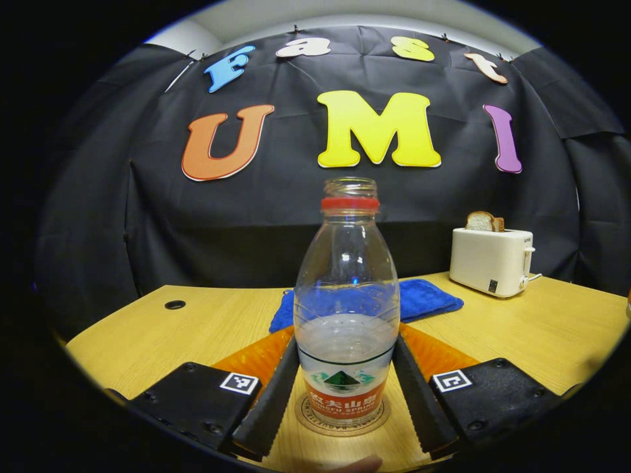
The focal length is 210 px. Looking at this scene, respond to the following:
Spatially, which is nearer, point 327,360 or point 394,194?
point 327,360

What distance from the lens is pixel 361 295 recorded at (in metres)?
0.094

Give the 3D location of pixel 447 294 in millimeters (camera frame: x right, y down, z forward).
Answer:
(242, 125, 322)

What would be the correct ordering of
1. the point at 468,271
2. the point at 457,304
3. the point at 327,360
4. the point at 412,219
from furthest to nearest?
the point at 412,219
the point at 468,271
the point at 457,304
the point at 327,360

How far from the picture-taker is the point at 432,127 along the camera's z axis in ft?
1.533

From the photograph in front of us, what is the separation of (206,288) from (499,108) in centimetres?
118.5

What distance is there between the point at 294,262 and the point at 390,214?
0.274 m

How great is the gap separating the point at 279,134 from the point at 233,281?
472 millimetres

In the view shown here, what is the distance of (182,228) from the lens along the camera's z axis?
0.522 m

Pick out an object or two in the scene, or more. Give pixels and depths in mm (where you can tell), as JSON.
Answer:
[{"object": "folded blue towel", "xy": [419, 299], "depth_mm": 332}, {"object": "table", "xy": [540, 328]}, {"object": "round coaster", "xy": [323, 426]}, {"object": "uncapped clear water bottle", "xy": [346, 289]}, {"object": "white toaster", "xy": [491, 261], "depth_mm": 316}]

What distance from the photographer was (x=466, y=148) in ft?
1.487

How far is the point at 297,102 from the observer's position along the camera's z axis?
51.7 cm

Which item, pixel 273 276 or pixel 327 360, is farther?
pixel 273 276

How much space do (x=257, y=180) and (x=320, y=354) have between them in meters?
0.501

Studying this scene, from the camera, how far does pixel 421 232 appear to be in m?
0.495

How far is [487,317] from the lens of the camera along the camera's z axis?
0.240 metres

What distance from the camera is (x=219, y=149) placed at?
0.525 metres

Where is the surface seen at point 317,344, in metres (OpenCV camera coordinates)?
(-0.001, 0.063, 0.095)
